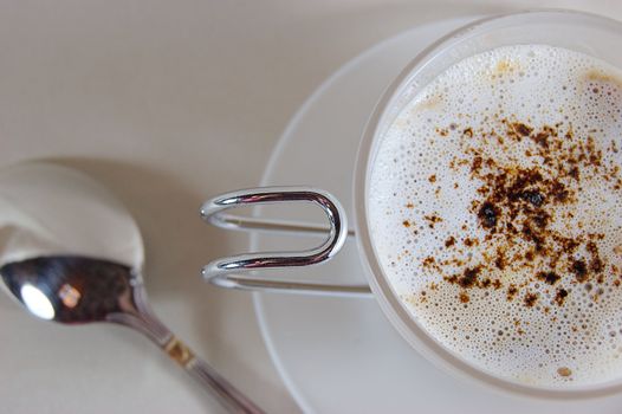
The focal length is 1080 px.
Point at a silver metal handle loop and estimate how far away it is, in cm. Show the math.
Location: (278, 258)
Edges: (201, 217), (368, 286)
Apparent size = sqrt((368 - 201)**2 + (286 - 217)**2) = 181 px
True size ~ 4.1 cm
Distance = focal length * true size / apparent size = 1080 * 4.1 / 181 = 24.5 cm
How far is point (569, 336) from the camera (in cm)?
27.8
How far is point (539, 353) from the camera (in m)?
0.278
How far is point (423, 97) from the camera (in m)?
0.283
